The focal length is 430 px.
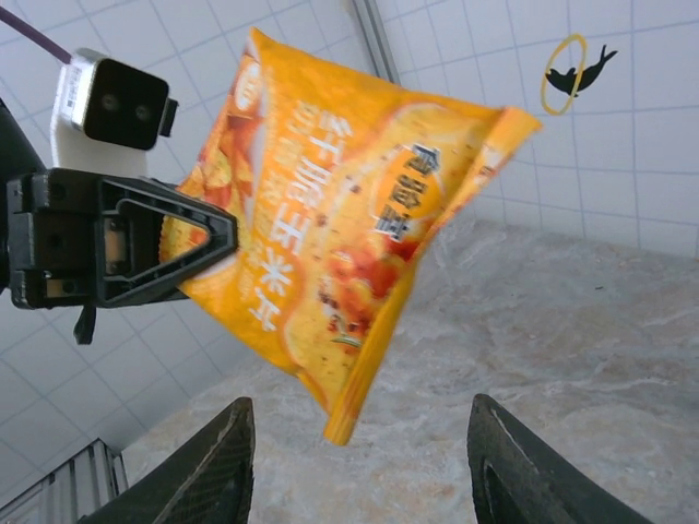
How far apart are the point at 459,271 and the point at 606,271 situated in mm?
210

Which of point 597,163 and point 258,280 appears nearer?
point 258,280

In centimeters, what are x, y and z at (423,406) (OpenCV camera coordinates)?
(8.1, 16.8, 49.9)

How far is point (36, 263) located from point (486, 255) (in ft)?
2.052

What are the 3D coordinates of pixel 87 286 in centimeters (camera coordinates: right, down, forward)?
(-13.4, 1.2, 21.4)

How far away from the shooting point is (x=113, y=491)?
572 mm

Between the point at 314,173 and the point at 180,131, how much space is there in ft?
1.833

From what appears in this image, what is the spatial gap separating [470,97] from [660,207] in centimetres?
32.1

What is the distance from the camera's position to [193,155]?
651 mm

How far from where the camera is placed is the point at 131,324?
655 millimetres

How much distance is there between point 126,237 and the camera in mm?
212

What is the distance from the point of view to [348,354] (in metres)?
0.153

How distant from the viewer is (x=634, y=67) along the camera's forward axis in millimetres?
488

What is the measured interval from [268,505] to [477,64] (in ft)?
2.165

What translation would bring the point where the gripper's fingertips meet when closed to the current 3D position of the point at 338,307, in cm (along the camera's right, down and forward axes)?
(-0.8, -1.9, 5.7)

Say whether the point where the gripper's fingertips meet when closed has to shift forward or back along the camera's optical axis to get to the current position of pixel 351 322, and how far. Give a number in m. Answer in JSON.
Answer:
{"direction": "forward", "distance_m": 0.055}

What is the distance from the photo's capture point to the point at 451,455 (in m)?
0.435

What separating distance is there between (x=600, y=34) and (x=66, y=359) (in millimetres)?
826

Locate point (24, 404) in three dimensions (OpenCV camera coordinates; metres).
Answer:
(-0.466, 0.201, 0.598)

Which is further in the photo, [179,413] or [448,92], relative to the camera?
[448,92]

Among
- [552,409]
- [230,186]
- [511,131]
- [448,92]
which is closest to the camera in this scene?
[511,131]

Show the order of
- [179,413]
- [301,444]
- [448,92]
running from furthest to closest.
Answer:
[448,92], [179,413], [301,444]

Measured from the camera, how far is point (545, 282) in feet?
1.965

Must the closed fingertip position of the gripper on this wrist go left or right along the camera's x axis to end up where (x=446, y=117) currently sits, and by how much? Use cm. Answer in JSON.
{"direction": "right", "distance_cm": 2.7}

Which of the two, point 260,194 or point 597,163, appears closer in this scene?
point 260,194

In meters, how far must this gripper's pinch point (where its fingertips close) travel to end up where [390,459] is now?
0.406

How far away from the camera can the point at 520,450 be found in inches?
2.72
